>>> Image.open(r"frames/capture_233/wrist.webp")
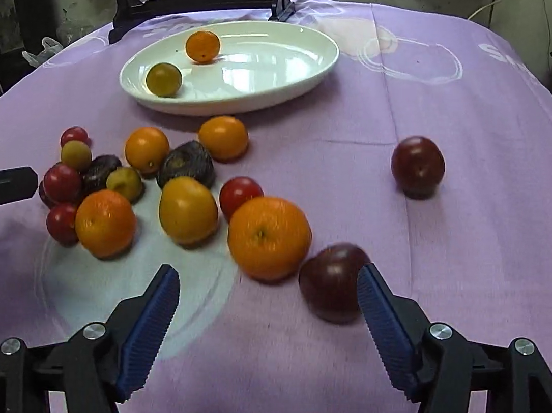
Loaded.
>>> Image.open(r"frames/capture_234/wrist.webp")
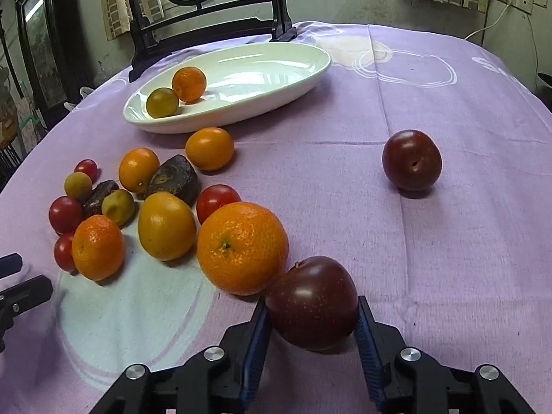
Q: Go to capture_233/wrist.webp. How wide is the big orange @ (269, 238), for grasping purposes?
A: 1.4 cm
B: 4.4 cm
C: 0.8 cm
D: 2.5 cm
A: B
